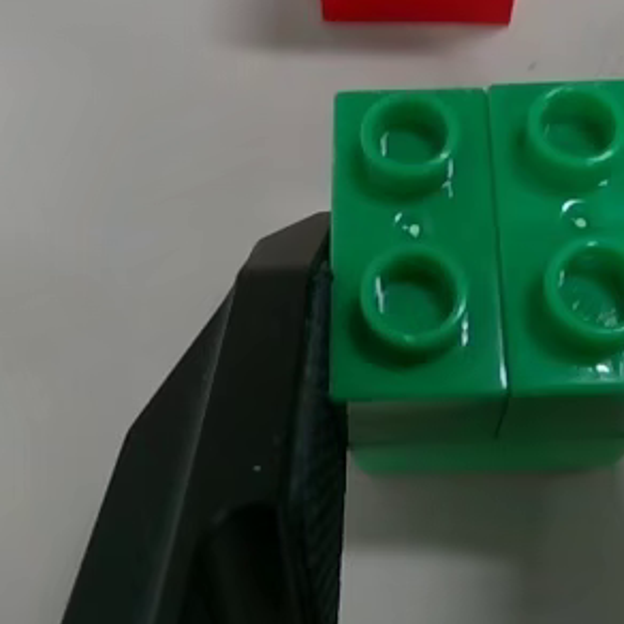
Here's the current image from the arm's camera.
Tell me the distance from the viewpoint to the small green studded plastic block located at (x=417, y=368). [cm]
7.3 centimetres.
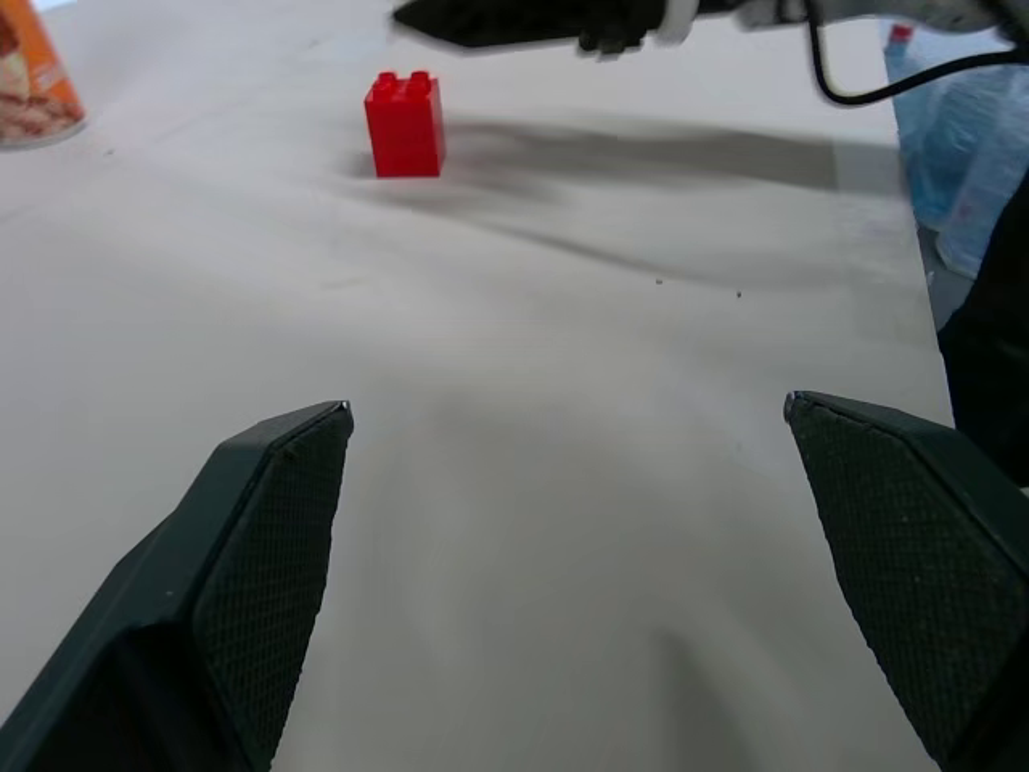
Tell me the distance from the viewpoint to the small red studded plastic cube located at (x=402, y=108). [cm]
27.2 centimetres.
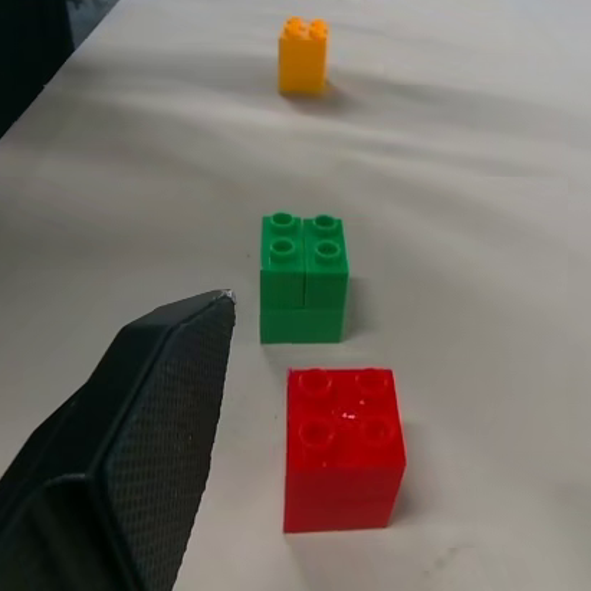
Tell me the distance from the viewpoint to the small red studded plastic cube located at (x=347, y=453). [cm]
14.6 centimetres.
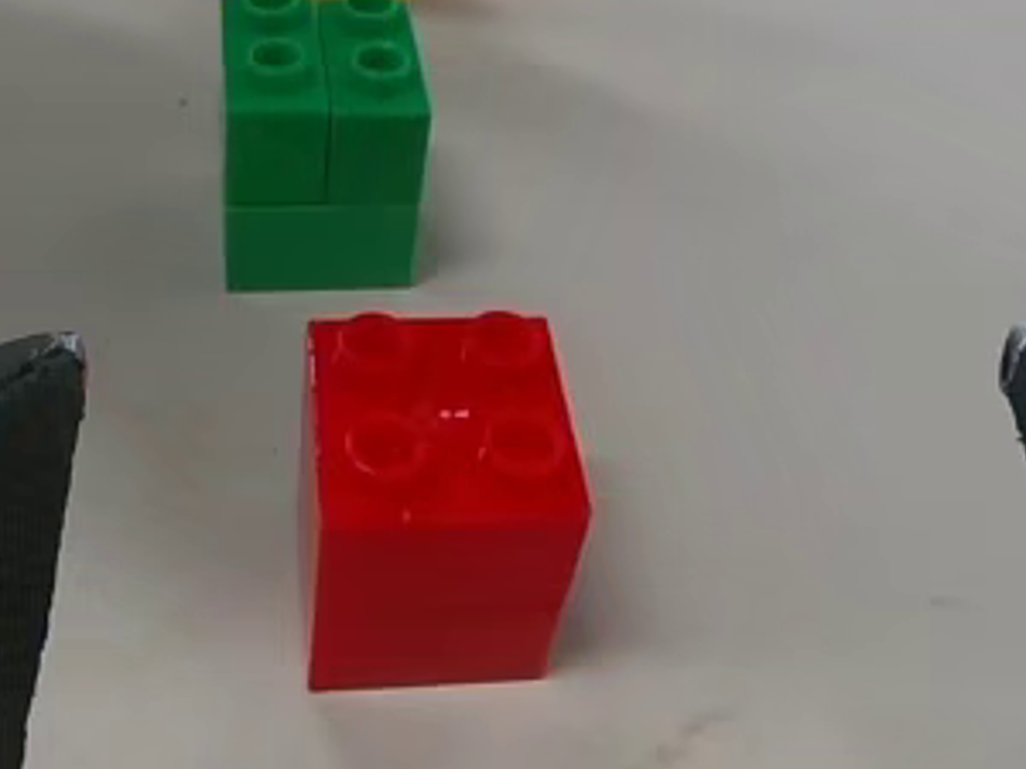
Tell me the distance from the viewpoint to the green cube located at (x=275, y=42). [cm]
21.1 centimetres.
